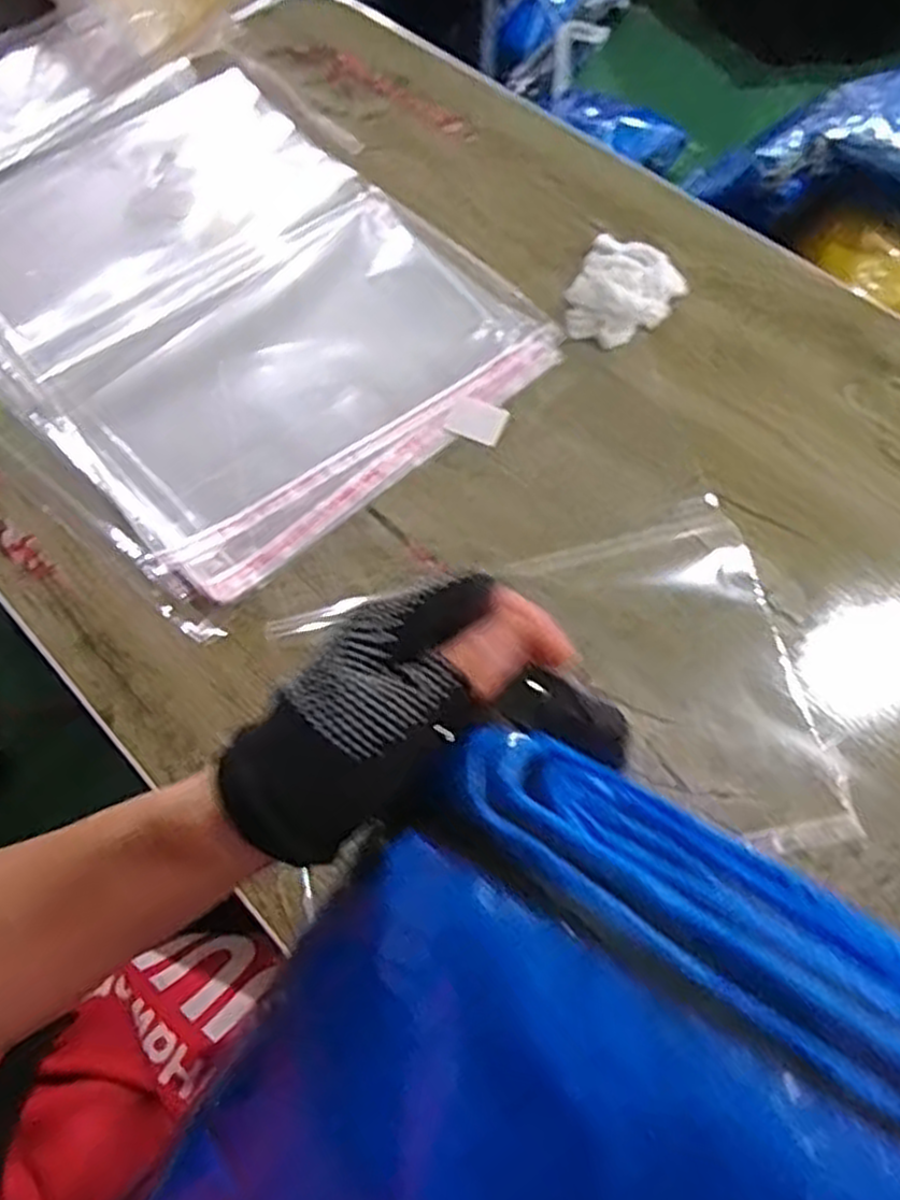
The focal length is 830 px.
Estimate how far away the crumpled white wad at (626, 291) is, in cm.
60.8
